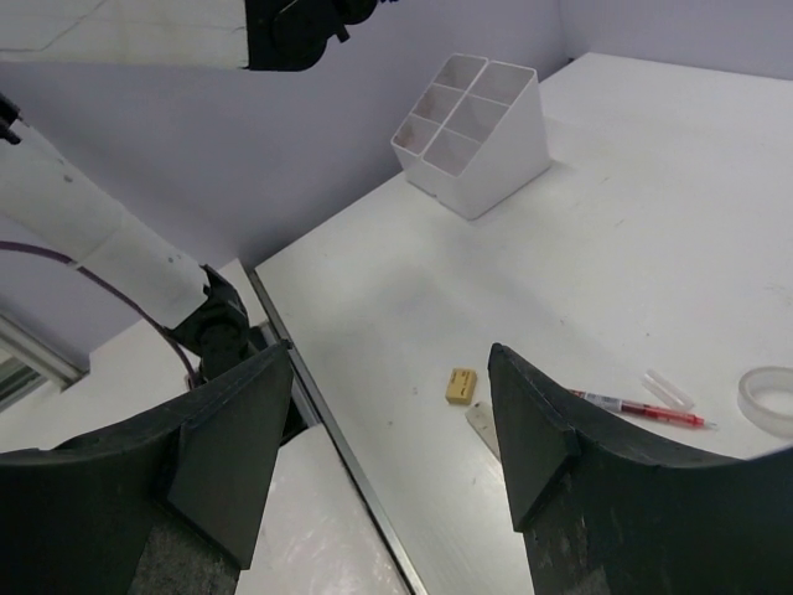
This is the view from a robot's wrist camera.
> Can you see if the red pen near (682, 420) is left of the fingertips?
Nope
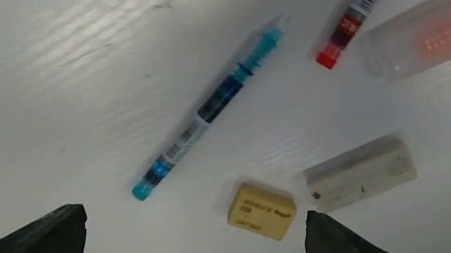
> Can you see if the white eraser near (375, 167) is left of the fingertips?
Nope
